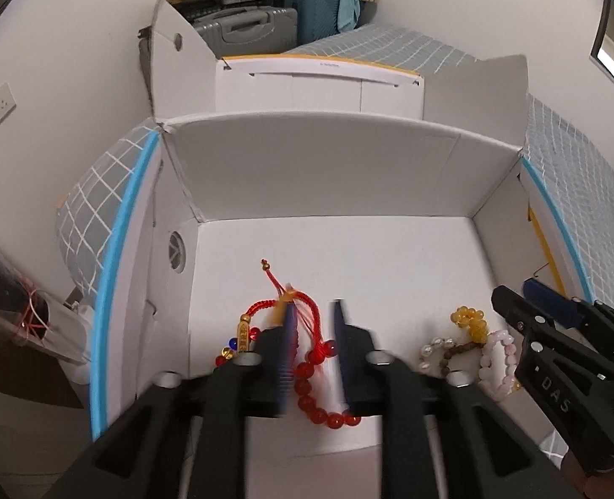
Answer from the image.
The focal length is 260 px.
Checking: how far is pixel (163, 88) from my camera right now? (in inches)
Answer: ~5.8 inches
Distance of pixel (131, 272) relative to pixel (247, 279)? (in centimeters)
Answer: ~11.9 centimeters
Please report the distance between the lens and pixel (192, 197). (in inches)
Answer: ~8.5 inches
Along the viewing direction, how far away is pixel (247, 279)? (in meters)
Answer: ~0.226 meters
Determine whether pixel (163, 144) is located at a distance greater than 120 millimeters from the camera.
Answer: yes
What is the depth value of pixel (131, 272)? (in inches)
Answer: ~4.5 inches
